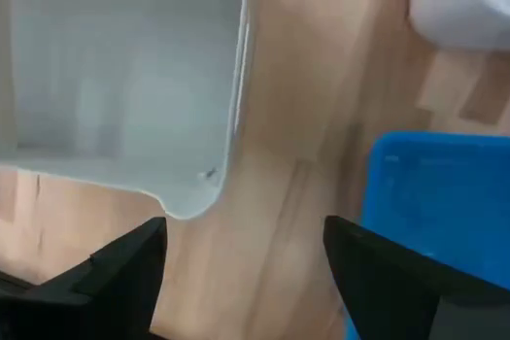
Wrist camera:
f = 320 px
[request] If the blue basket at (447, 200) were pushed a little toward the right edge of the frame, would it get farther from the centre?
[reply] yes
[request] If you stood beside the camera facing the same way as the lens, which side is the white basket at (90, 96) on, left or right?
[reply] left
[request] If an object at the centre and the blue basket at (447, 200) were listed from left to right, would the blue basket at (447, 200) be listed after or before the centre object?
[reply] after
